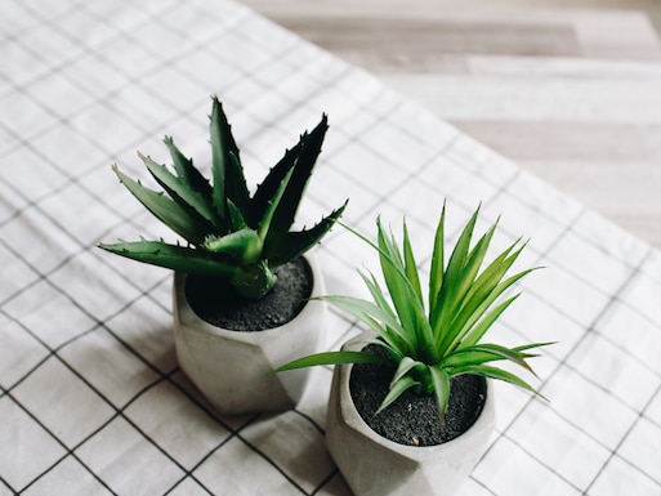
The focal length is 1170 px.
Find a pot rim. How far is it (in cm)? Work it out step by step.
Location: (401, 447)
Edge pixels: (340, 400), (492, 429)
Apparent span = sqrt((492 - 340)^2 + (429 - 400)^2) = 155 px
Physical span ≈ 7.7 cm
Depth = focal length * physical span / apparent span = 1170 * 7.7 / 155 = 58.1 cm
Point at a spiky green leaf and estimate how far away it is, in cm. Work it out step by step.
Location: (173, 258)
Edge pixels: (99, 245), (236, 269)
Apparent span = sqrt((236 - 99)^2 + (269 - 245)^2) = 139 px
Physical span ≈ 6.7 cm
Depth = focal length * physical span / apparent span = 1170 * 6.7 / 139 = 56.4 cm
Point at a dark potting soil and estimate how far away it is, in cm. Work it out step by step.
Location: (415, 407)
Edge pixels: (353, 398), (478, 416)
Apparent span = sqrt((478 - 353)^2 + (416 - 398)^2) = 126 px
Physical span ≈ 6.4 cm
Depth = focal length * physical span / apparent span = 1170 * 6.4 / 126 = 59.4 cm
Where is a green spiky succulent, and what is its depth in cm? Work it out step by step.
Location: (434, 316)
Edge pixels: (277, 370), (532, 269)
Apparent span = sqrt((532 - 277)^2 + (370 - 269)^2) = 274 px
Physical span ≈ 13.5 cm
Depth = focal length * physical span / apparent span = 1170 * 13.5 / 274 = 57.6 cm
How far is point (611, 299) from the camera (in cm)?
74.8
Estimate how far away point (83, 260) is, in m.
0.723
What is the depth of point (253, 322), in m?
0.609
